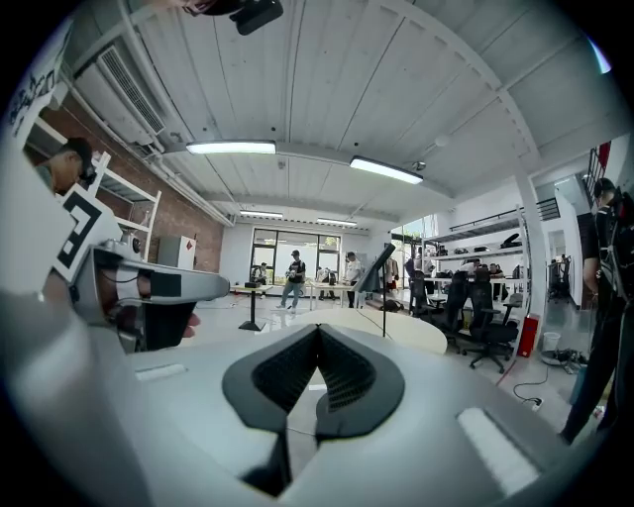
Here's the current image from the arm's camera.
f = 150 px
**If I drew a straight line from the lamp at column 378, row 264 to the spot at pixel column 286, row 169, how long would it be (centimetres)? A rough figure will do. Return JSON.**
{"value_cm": 211}

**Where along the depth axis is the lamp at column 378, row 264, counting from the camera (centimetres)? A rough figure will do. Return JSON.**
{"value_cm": 63}

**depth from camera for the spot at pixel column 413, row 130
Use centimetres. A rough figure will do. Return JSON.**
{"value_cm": 113}

